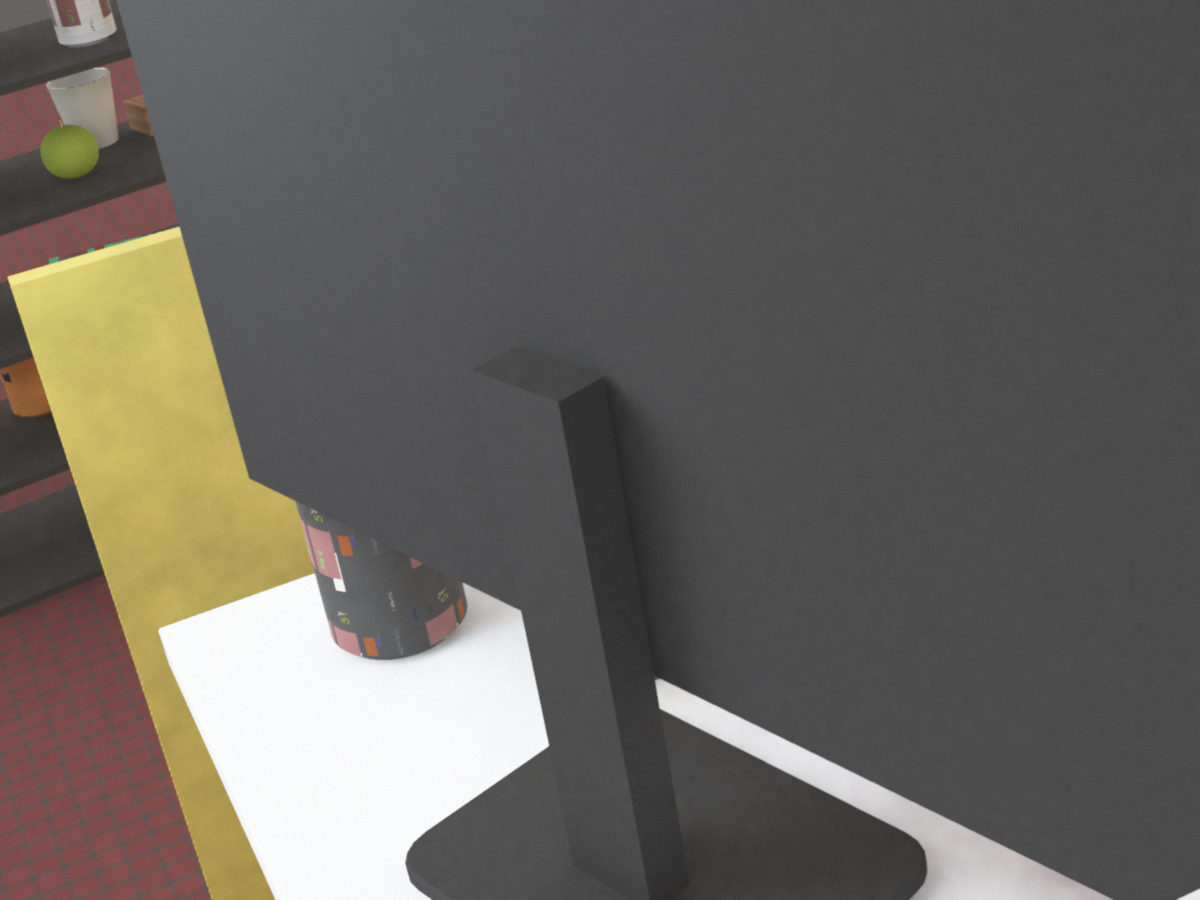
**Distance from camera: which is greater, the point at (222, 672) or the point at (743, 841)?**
The point at (222, 672)

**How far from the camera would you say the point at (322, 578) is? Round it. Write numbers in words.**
Forty-three inches

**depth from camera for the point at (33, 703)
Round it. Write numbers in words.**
Ninety-five inches

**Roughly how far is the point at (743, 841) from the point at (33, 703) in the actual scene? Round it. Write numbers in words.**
Sixty-seven inches

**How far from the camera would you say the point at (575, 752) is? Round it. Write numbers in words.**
Thirty-four inches

